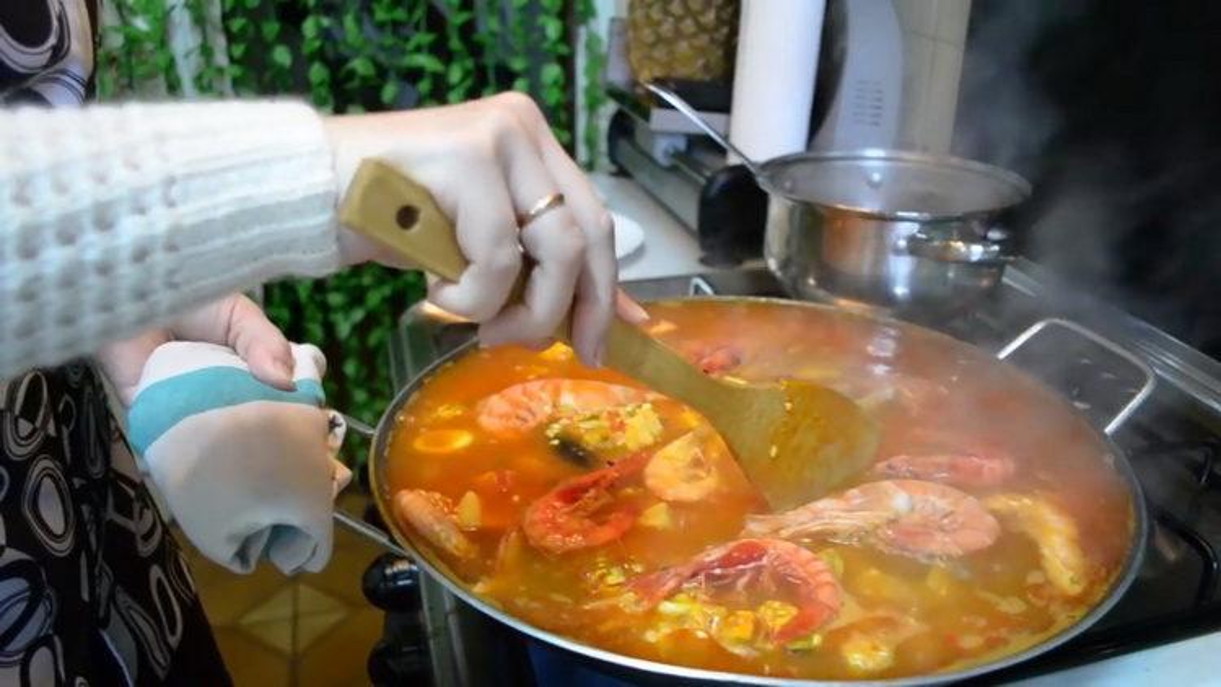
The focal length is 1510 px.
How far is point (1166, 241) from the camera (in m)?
1.001
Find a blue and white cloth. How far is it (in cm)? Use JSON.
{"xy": [241, 455], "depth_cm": 77.6}
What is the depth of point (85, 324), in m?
0.624
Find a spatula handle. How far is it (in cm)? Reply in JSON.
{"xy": [443, 258], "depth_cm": 65.7}
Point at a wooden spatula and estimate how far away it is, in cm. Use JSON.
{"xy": [744, 414], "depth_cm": 86.3}
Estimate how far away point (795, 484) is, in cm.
86.7
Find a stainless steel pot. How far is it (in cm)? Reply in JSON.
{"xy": [879, 225], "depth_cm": 99.6}
